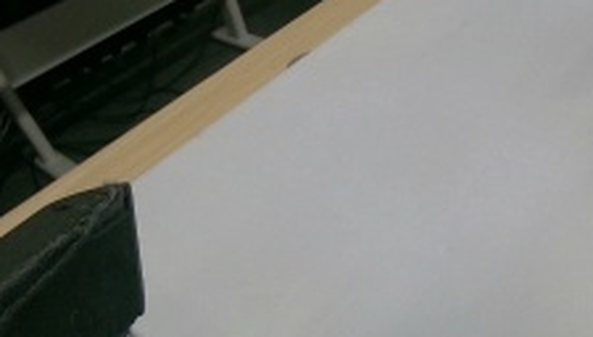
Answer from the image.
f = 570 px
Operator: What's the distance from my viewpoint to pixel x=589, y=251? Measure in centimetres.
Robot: Roughly 31 cm.
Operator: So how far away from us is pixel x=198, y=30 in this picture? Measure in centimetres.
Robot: Estimated at 231 cm.
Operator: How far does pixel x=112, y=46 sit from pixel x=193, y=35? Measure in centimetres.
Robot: Roughly 30 cm.
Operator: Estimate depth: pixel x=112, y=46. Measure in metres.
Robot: It's about 2.26 m away.
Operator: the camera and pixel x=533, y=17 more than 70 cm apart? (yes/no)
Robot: No.
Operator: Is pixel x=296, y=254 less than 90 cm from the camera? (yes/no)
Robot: Yes.
